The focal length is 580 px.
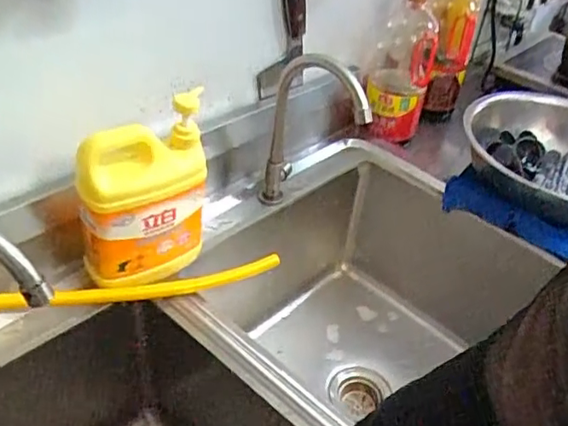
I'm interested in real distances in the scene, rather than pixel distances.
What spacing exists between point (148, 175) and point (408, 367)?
686 mm

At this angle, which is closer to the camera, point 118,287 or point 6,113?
point 118,287

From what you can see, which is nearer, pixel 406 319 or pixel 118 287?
pixel 118 287

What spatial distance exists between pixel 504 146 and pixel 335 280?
412 millimetres

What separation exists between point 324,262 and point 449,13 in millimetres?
553

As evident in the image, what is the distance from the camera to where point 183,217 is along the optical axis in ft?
2.320

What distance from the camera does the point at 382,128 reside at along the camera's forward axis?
106.7 cm

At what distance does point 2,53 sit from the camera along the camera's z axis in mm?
802

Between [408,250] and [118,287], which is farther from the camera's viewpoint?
[408,250]

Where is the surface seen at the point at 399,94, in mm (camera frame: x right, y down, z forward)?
(211, -215, 1061)

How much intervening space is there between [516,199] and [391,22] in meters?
0.387

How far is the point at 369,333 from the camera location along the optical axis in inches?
43.55

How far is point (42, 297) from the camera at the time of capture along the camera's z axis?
0.479 metres

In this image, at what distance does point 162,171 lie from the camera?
25.80 inches

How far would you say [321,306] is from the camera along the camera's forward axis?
1123mm

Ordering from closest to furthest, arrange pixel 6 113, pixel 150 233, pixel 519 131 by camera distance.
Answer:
pixel 150 233
pixel 6 113
pixel 519 131

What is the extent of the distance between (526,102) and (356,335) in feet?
1.828

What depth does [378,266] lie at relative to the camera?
1.188m

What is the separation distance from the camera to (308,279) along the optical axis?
1.142 metres

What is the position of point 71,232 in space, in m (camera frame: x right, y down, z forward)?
(-0.263, 0.024, 0.728)

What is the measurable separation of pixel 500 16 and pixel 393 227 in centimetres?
60.5

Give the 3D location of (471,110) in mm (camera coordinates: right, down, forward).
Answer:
(341, -187, 1052)

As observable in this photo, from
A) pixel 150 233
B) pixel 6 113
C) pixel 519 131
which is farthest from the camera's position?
pixel 519 131
